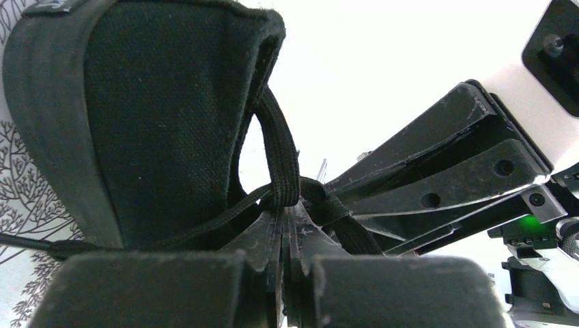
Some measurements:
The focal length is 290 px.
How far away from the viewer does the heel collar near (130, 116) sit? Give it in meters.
0.079 m
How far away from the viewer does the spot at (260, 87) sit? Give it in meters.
0.087 m
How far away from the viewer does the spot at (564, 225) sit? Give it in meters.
0.210 m
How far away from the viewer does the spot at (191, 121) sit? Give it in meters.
0.082 m
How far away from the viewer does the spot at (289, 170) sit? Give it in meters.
0.111 m
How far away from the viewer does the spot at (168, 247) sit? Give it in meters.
0.095 m
